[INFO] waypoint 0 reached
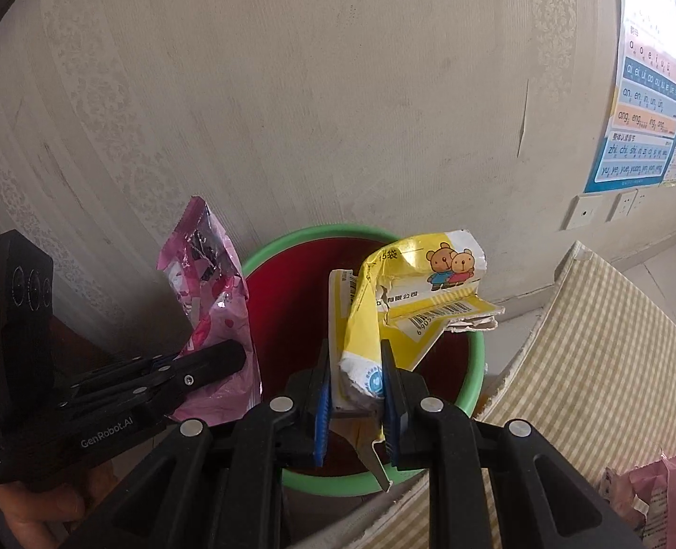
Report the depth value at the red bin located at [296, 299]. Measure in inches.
about 14 inches
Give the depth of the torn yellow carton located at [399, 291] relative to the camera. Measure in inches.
about 5 inches
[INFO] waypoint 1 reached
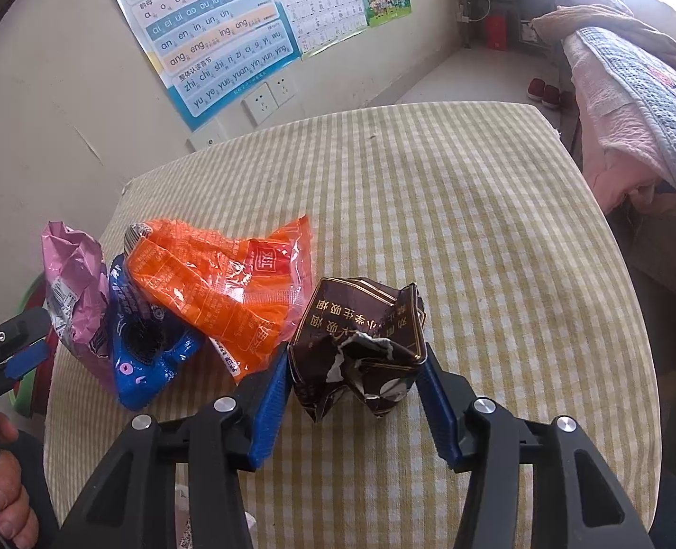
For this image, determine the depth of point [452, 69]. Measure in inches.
about 48 inches
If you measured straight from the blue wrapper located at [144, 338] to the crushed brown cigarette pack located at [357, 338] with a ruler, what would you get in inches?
about 5 inches
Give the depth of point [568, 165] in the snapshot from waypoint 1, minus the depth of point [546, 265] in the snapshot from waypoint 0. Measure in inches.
-15 inches
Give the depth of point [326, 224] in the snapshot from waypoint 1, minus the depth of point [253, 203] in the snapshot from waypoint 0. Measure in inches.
-6 inches
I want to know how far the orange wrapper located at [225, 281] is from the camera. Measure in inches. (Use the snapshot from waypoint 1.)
about 6 inches
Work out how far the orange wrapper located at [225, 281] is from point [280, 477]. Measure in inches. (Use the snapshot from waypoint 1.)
about 4 inches
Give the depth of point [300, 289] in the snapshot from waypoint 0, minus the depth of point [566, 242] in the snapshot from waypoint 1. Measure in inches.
8 inches
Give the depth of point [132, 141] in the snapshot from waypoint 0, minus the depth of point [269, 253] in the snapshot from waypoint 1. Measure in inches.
3 inches
